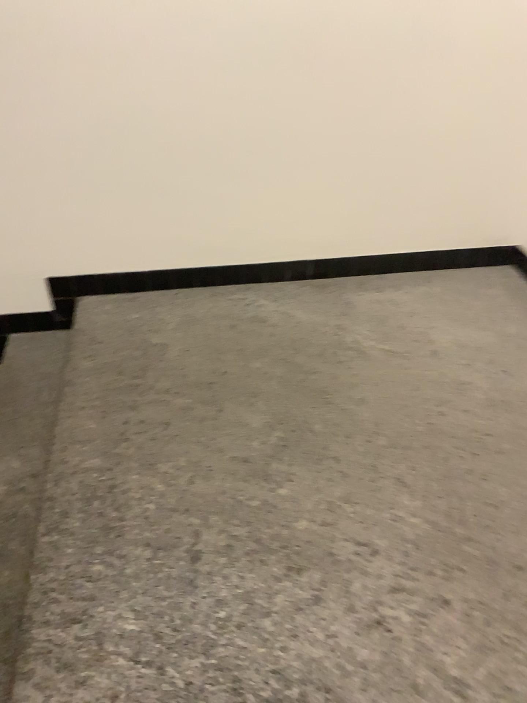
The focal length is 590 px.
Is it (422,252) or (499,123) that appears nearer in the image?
(499,123)

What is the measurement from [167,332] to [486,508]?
4.06 ft

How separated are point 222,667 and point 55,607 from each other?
420mm

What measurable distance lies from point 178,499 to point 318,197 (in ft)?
4.38

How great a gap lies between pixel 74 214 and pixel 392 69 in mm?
1271

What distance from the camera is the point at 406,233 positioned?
8.24 ft

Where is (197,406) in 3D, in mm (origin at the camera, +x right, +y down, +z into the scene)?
(-208, 201, 1882)

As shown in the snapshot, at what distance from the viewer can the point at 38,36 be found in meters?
1.83

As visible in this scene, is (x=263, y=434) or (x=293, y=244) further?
(x=293, y=244)

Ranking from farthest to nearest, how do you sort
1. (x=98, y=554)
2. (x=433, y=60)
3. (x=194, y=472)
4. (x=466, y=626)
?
1. (x=433, y=60)
2. (x=194, y=472)
3. (x=98, y=554)
4. (x=466, y=626)

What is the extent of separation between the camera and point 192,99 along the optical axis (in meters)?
2.02

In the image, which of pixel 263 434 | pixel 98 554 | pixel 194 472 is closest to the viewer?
pixel 98 554

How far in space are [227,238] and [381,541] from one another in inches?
53.5

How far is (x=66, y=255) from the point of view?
229 centimetres

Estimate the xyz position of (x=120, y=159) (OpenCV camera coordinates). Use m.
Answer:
(-0.51, -0.66, 2.10)

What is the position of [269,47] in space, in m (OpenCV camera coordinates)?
(0.02, -0.99, 1.96)

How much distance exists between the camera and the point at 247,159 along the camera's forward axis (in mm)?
2188

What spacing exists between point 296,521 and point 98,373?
0.88 m

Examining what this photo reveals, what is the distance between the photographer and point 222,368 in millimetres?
2035

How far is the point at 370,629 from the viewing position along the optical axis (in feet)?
4.33

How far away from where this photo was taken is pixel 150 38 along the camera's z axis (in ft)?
6.17

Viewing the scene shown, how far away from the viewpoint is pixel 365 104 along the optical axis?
2.13 metres

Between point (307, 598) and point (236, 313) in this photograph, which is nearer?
point (307, 598)
